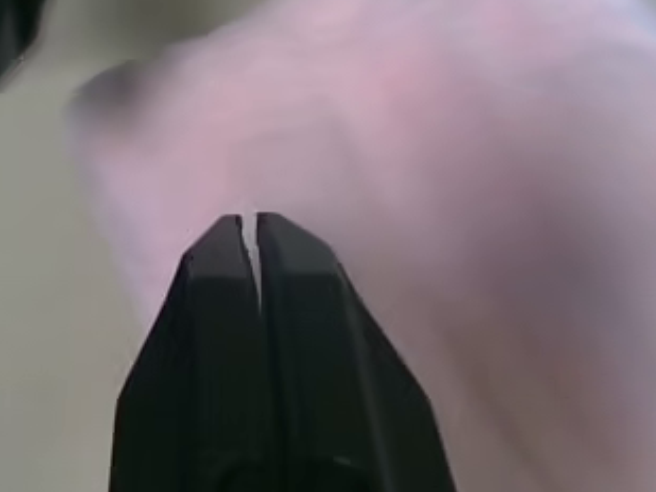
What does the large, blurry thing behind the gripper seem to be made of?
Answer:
It seems to be made of soft fabric.
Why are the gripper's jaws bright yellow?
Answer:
The gripper's jaws aren't yellow; they are black.
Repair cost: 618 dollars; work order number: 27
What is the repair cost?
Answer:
The repair cost is 618 dollars.
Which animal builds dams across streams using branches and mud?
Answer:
The beaver builds dams using branches and mud.
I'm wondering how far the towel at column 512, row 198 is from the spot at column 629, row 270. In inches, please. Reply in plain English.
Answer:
Roughly 1.2 inches.
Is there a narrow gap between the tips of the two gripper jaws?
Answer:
Yes, there is.
